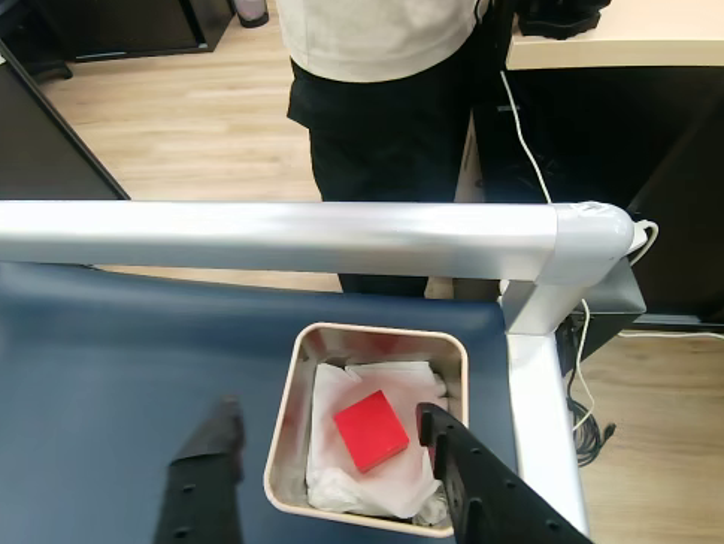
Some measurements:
How far into the scene is the silver rail at (260, 236), counting from the camera in centimetres?
=> 18.4
How far into the scene is the spot at pixel (662, 529), counting from the camera in centimetres?
=> 75.9
How far into the scene is the red cube at (372, 431), counting from the camera in centimetres?
=> 16.7
